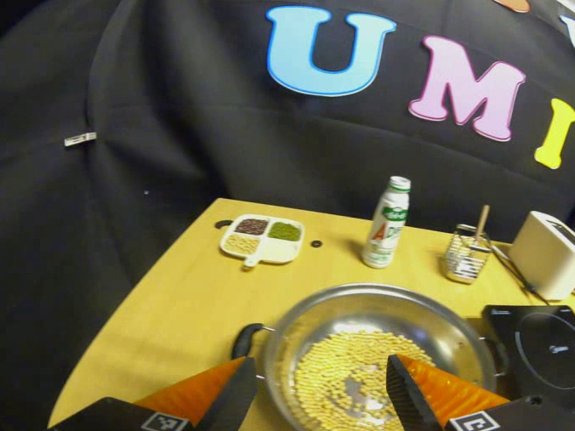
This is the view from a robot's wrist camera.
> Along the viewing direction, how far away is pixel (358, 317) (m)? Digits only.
0.372
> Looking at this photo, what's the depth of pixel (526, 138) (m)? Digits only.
0.606
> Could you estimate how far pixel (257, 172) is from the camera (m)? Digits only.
0.742
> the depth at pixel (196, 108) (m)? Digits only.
0.639
